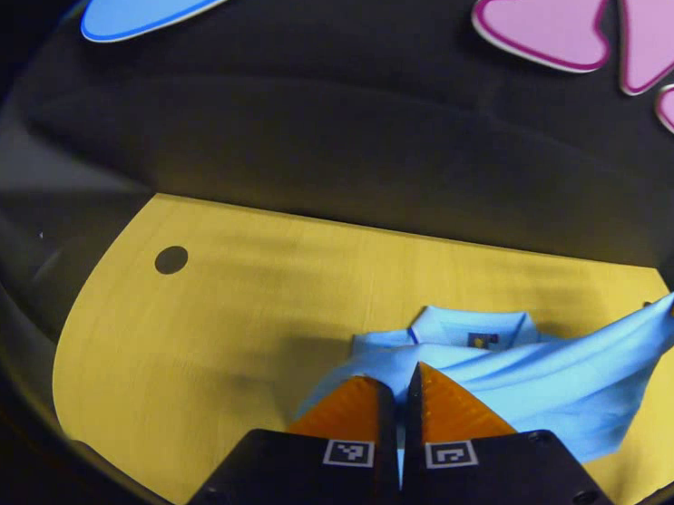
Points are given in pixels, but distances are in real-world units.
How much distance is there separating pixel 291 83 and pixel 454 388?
24.9 centimetres

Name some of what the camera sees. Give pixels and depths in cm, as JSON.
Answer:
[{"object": "pale yellow wooden table", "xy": [206, 329], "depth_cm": 31.0}, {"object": "black cloth wall", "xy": [369, 131], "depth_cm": 23.0}]

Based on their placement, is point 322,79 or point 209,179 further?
point 209,179

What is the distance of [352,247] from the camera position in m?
0.41

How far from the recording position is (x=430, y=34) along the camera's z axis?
0.430ft

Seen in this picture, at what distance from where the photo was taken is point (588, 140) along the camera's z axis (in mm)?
167

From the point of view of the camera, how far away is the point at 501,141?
0.674 feet

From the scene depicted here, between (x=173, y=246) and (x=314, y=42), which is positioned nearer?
(x=314, y=42)

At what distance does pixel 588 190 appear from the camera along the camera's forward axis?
0.23m

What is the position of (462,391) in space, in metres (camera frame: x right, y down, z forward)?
(0.048, 0.068, 0.101)

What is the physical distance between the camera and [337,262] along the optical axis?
386 millimetres

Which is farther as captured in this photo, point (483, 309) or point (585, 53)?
point (483, 309)

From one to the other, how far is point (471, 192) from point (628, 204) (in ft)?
0.74

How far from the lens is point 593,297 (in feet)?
1.09

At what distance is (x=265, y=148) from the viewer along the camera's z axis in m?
0.27

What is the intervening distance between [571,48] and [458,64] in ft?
0.29

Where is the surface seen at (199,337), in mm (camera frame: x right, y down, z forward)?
(-167, 113, 302)

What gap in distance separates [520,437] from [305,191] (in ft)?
1.11
